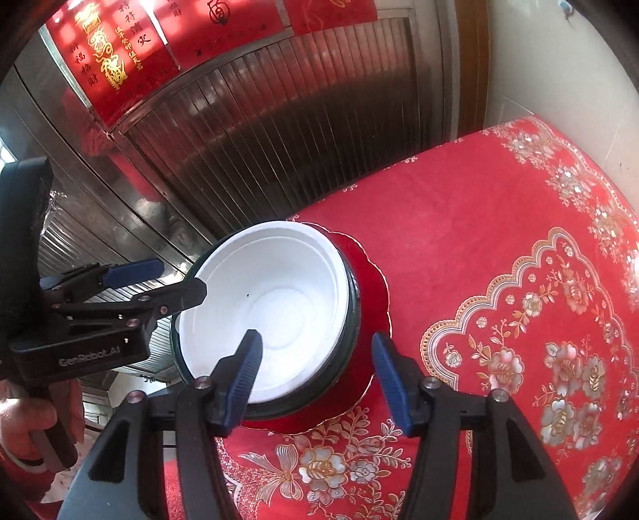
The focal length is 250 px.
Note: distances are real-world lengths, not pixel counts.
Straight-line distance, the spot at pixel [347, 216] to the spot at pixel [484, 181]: 21 centimeters.
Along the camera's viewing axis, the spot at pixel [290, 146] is 46 centimeters out.
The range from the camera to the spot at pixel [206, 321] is 20 centimeters.
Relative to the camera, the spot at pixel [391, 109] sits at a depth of 46 centimeters.
